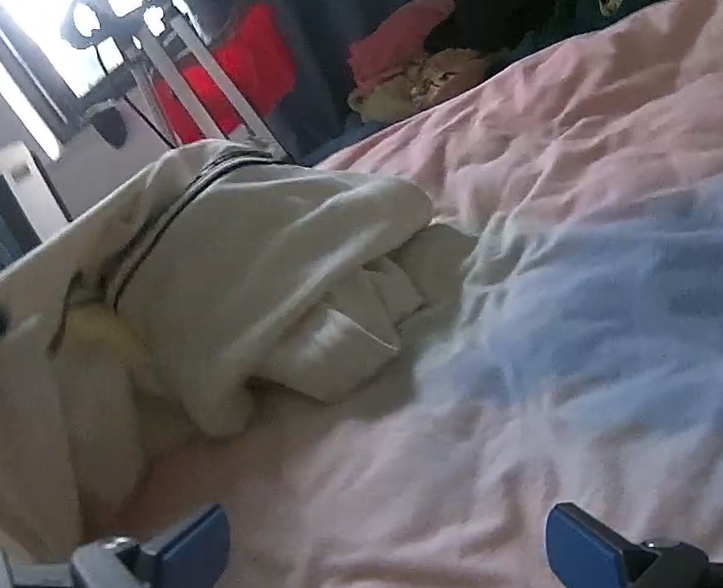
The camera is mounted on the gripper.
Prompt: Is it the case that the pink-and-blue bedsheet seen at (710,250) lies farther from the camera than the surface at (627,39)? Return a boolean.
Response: False

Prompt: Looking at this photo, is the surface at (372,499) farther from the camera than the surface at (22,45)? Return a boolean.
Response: False

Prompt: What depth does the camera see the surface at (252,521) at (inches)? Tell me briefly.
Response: I'd estimate 11.3 inches.

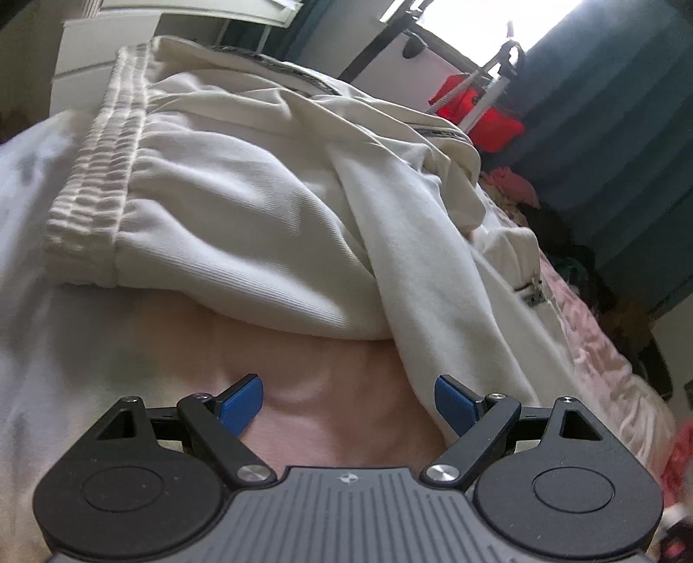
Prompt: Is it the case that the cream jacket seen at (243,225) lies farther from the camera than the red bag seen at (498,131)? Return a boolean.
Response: False

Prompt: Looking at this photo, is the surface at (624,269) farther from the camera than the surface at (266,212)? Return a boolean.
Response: True

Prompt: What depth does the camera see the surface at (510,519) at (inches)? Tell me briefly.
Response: I'd estimate 1.6 inches.

